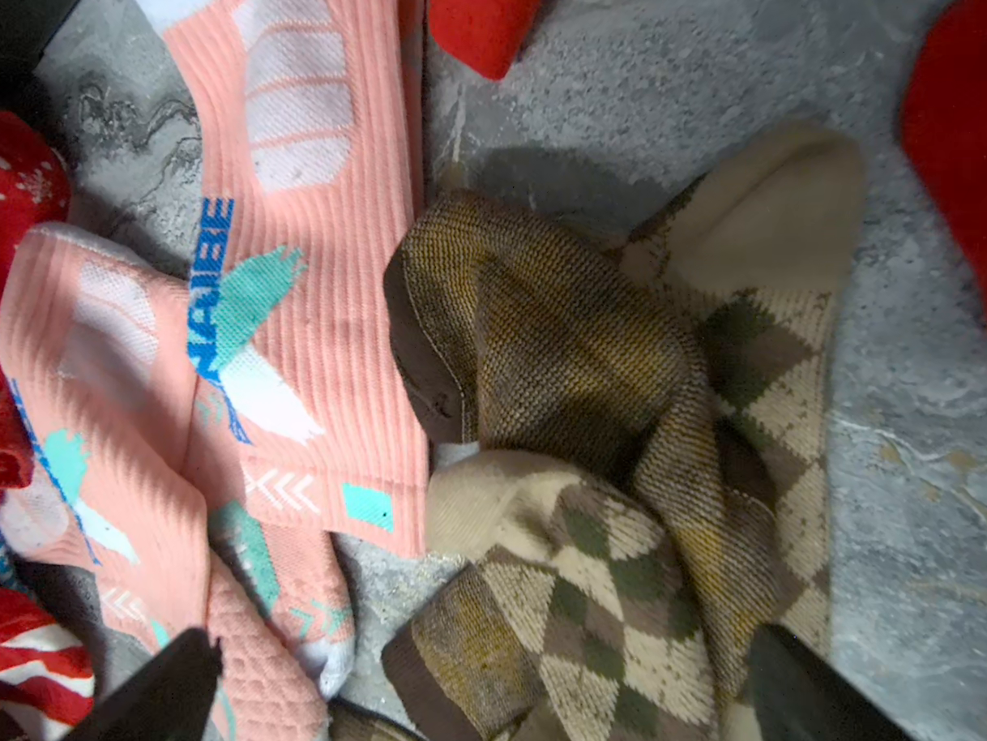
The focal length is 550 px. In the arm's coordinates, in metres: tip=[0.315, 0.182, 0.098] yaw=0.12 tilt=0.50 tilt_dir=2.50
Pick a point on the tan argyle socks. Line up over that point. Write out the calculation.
Tan argyle socks: pixel (609, 606)
Going straight down, the gripper lands at: (564, 542)
Gap right in the picture ≈ 0.010 m
Gap up in the picture ≈ -0.017 m
Picture right, in the arm's axes = (cos(yaw), sin(yaw)) = (cos(0.12), sin(0.12)) = (0.993, 0.120)
Picture up, in the arm's axes = (-sin(yaw), cos(yaw)) = (-0.120, 0.993)
Move = gap right × picture right + gap up × picture up = 0.010 × (0.993, 0.120) + (-0.017) × (-0.120, 0.993) = (0.012, -0.016) m
Target = tip + move = (0.315, 0.182) + (0.012, -0.016) = (0.327, 0.166) m
Distance to move = √(0.012² + (-0.016)²) = 0.02000 m
Lined up to begin with (within 0.02 m)? 0.02000 ≥ 0.02, so no
